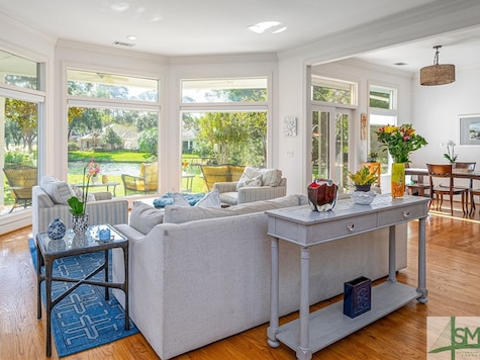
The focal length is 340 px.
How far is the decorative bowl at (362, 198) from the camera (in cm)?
253.3
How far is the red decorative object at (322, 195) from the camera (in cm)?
224.4
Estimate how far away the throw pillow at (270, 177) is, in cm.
562.5
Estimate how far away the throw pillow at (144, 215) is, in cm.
252.9
